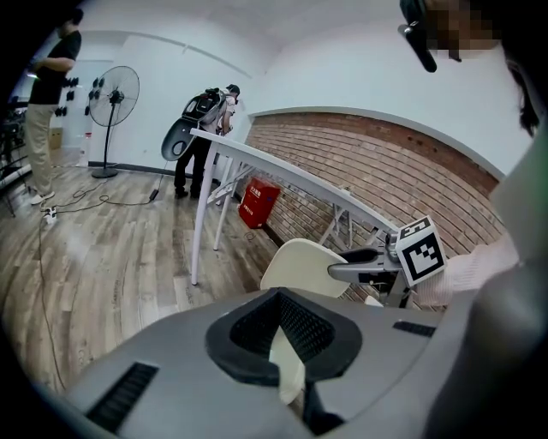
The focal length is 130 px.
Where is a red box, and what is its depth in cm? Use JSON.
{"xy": [261, 194], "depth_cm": 132.4}
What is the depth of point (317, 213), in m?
1.08
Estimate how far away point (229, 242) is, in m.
1.11
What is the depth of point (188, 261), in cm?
74.2
